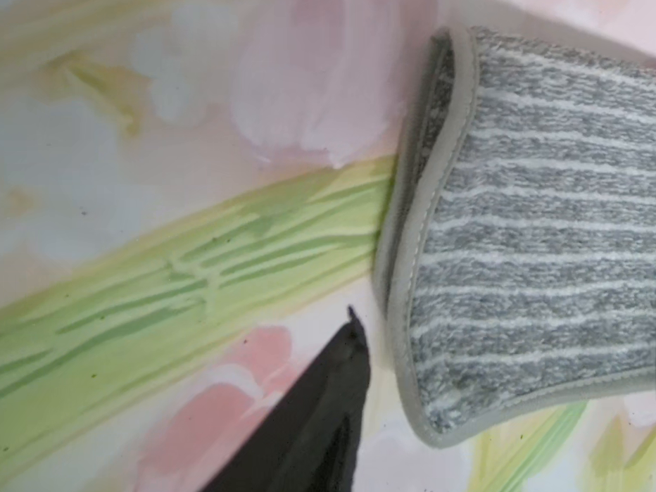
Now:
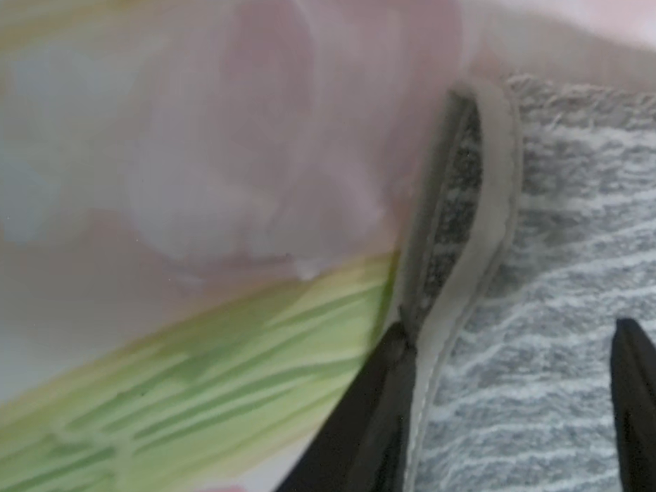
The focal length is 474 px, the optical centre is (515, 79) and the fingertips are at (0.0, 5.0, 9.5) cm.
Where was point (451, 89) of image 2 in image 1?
[432, 36]
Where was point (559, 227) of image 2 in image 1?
[503, 113]
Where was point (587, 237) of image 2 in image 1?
[524, 129]
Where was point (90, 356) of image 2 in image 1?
[200, 206]
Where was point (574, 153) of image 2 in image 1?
[510, 64]
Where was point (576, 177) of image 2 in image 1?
[512, 79]
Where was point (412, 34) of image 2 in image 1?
[407, 3]
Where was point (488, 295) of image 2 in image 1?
[460, 159]
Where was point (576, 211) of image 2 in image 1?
[514, 103]
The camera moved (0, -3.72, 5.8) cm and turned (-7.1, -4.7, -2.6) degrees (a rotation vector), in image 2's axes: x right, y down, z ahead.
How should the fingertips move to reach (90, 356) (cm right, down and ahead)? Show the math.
Match in image 1: (200, 206)
Lens distortion: small
Without the rotation = (200, 206) rotated by (7.1, 4.7, 2.6) degrees = (256, 128)
Shift in y = 128 - 356 = -228 px
Pixels from centre = 128 - 79 = 49 px
Depth = (focal length × move down - pixels from centre × move ahead) / shift = (474 × (-3.72) - 49 × 5.8) / (-228) = (-1763.28 - 284.2) / (-228) = -2047.48 / (-228) = 9.0 cm
Right of the camera ≈ -8.0 cm
Down from the camera ≈ 4.9 cm
Offset = (right, down, depth) - fingertips = (-8.0, 4.9, 9.0) - (0.0, 5.0, 9.5) = (-8.0, -0.1, -0.5) cm
Between the fingers? no
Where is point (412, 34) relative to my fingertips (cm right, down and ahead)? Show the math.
Match in image 1: (407, 3)
Lens distortion: small
Without the rotation = (407, 3) rotated by (7.1, 4.7, 2.6) degrees = (450, -61)
Shift in y = -61 - 34 = -95 px
Pixels from centre = -61 - 79 = -140 px
Depth = (focal length × move down - pixels from centre × move ahead) / shift = (474 × (-3.72) - (-140) × 5.8) / (-95) = (-1763.28 - (-812)) / (-95) = -951.28 / (-95) = 10.0 cm
Right of the camera = (x - centre x) × depth / focal length = (412 - 515) × 10.0 / 474 = -2.2 cm
Down from the camera = (y - centre y) × depth / focal length = (34 - 79) × 10.0 / 474 = -0.9 cm
Offset = (right, down, depth) - fingertips = (-2.2, -0.9, 10.0) - (0.0, 5.0, 9.5) = (-2.2, -5.9, 0.5) cm
Between the fingers? no
